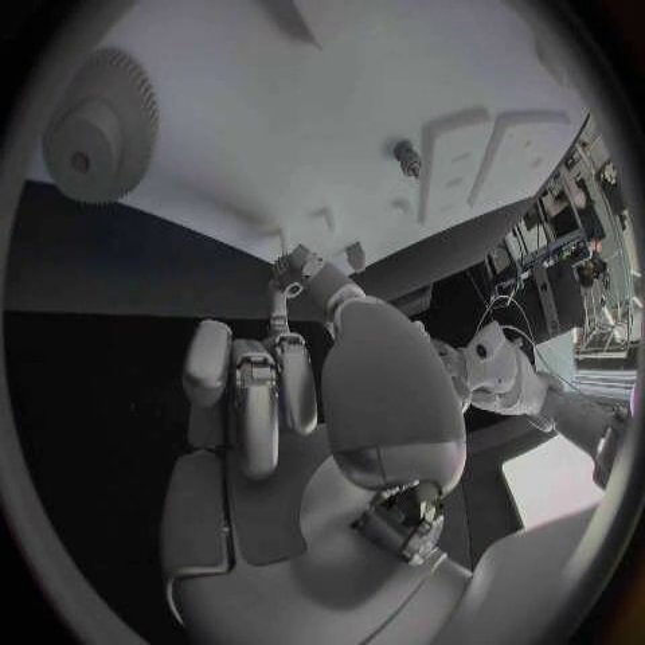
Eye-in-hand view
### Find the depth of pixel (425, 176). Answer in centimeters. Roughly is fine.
11 centimeters

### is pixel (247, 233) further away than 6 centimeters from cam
Yes

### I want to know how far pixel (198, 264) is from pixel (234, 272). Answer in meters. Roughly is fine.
0.04 meters

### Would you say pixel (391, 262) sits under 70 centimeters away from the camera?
Yes

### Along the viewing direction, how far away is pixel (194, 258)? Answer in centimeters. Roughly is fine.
14 centimeters

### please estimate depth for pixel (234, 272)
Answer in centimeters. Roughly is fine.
19 centimeters

